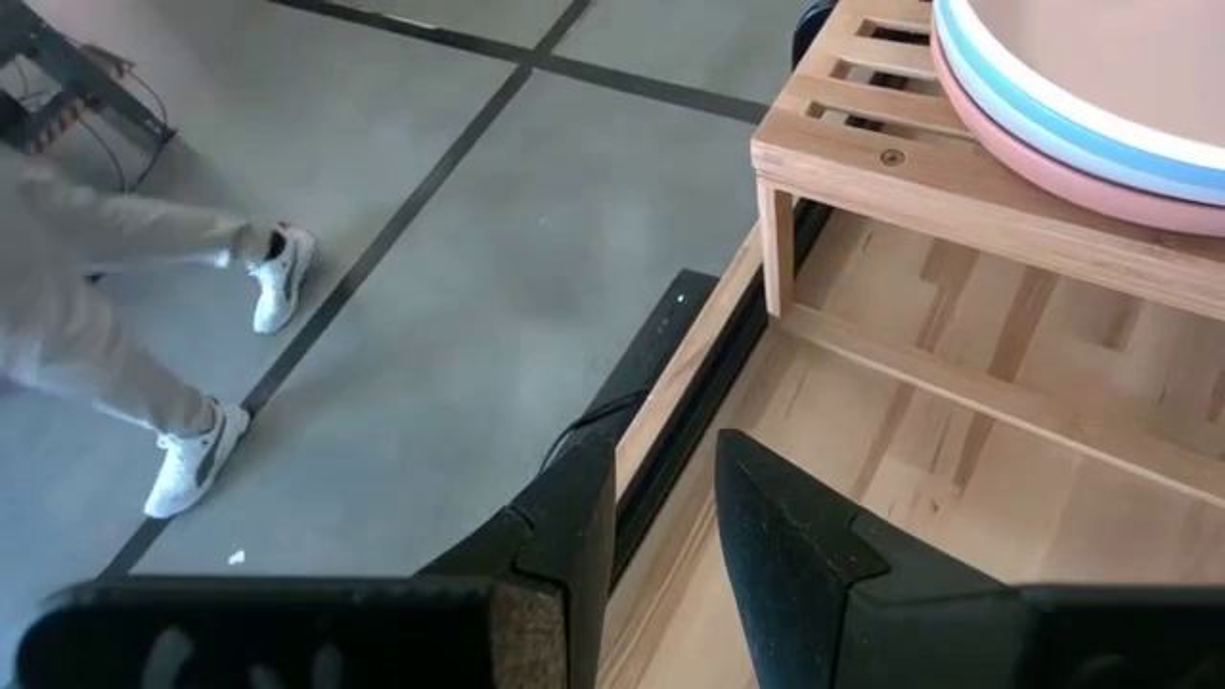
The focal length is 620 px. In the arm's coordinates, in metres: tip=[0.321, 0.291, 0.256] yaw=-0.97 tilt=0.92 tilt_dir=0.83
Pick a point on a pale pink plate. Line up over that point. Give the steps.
Pale pink plate: pixel (1158, 211)
Going straight down, the gripper lands at: (779, 629)
Offset right in the image ≈ 0.139 m
Offset up in the image ≈ 0.093 m
Image right, in the arm's axes = (cos(yaw), sin(yaw)) = (cos(-0.97), sin(-0.97)) = (0.565, -0.825)
Image up, in the arm's axes = (-sin(yaw), cos(yaw)) = (0.825, 0.565)
Move = offset right * image right + offset up * image up = 0.139 * (0.565, -0.825) + 0.093 * (0.825, 0.565) = (0.155, -0.062) m
New position = tip + move = (0.321, 0.291) + (0.155, -0.062) = (0.476, 0.229) m
Distance to move = sqrt(0.155^2 + (-0.062)^2) = 0.167 m
Lined up before the move (within 0.02 m)? 0.167 >= 0.02, so no
